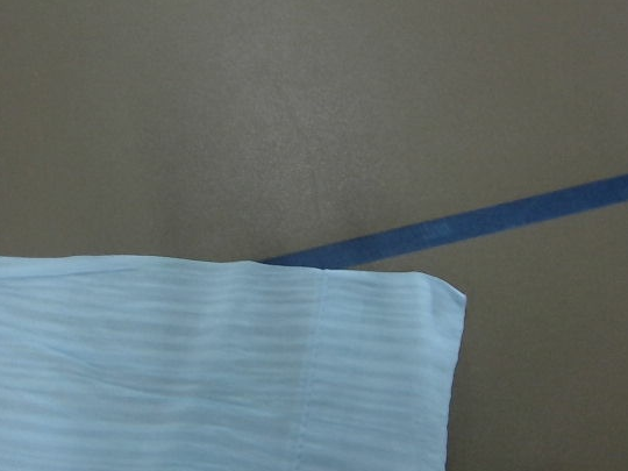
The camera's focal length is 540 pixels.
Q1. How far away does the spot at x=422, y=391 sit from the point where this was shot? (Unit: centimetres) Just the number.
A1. 16.7

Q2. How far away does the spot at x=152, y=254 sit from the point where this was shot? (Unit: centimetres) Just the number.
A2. 19.5

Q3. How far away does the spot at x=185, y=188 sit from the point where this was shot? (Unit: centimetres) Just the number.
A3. 20.5

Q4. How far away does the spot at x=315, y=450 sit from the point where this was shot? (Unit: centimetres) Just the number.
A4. 16.2

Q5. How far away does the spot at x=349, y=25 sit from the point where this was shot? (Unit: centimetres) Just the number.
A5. 23.0

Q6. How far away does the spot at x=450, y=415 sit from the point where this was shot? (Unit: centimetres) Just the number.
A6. 16.7

